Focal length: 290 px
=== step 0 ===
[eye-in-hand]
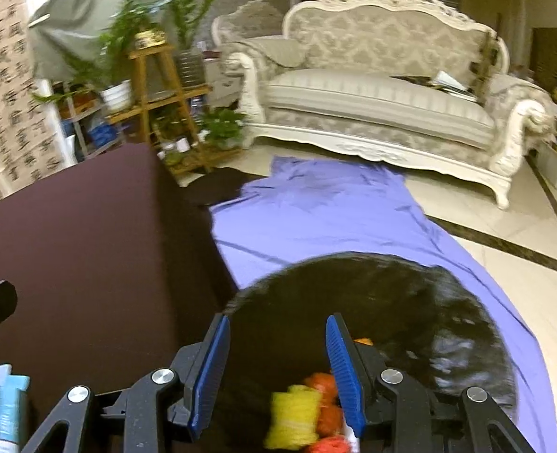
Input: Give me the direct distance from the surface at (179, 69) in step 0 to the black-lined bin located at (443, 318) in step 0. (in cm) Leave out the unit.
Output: 149.5
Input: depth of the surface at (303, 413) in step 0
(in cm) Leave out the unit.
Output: 25.2
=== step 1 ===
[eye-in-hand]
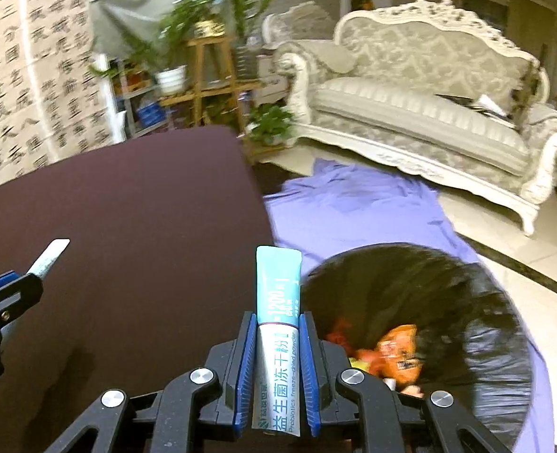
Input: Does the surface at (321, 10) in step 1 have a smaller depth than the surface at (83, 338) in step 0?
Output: no
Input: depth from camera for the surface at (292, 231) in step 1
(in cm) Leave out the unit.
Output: 120.9
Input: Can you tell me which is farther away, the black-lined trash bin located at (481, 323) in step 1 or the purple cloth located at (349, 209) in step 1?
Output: purple cloth
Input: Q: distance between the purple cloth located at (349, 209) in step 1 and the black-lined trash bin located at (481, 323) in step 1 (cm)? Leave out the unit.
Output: 107.2
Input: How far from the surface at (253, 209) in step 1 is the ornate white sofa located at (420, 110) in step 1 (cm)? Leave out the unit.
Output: 140.0
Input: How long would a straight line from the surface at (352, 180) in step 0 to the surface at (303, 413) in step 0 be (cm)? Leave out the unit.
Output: 131.9
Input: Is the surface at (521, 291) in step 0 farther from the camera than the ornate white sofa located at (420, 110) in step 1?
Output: no
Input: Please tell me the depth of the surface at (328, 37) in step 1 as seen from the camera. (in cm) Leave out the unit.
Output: 320.5
